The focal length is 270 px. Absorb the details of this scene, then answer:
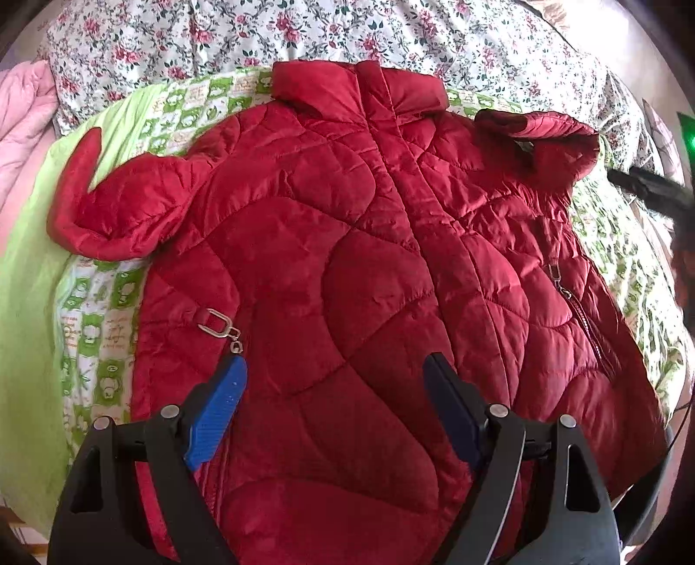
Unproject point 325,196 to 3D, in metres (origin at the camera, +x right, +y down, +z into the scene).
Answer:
(-0.007, -0.071, 0.206)

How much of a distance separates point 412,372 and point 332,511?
0.095 meters

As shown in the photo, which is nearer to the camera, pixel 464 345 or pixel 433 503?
pixel 433 503

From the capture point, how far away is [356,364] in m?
0.150

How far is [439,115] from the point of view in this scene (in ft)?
1.055

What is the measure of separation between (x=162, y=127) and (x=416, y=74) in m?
0.392

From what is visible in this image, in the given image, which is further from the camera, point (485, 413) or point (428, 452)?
point (428, 452)

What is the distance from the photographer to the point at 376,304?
0.551 feet

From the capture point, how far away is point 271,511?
0.331ft

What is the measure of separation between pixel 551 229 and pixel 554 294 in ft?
0.284

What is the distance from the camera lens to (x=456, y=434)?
0.071m

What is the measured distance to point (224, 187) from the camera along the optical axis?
0.651ft

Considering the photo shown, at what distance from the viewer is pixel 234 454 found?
0.394 ft

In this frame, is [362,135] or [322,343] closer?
[322,343]

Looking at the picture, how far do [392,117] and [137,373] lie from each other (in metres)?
0.381

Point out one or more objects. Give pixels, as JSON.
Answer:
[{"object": "floral quilt", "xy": [261, 30]}, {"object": "green-and-white printed sheet", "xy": [99, 330]}]

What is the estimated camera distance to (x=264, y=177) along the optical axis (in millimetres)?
209

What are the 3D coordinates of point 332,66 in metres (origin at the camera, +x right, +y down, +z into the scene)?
(-0.004, -0.308, 0.285)
